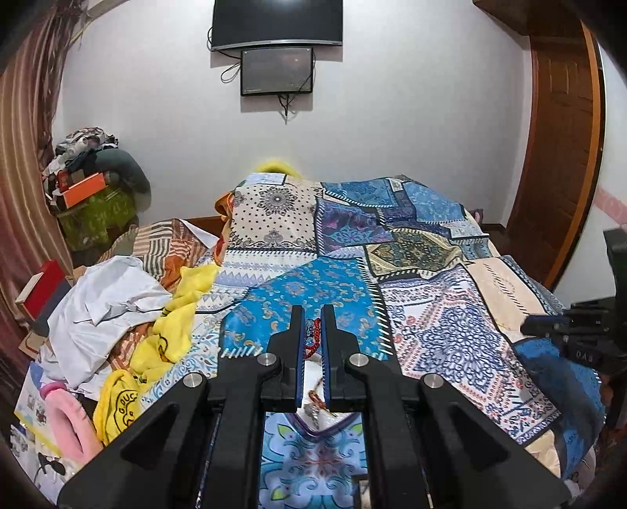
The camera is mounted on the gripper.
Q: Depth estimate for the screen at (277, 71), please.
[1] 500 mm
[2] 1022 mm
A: [2]
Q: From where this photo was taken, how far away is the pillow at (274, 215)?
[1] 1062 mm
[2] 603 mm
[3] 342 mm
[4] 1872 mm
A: [2]
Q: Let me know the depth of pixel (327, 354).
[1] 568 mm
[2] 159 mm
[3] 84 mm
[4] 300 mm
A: [3]
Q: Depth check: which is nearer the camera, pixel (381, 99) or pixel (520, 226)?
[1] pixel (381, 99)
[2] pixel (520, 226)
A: [1]
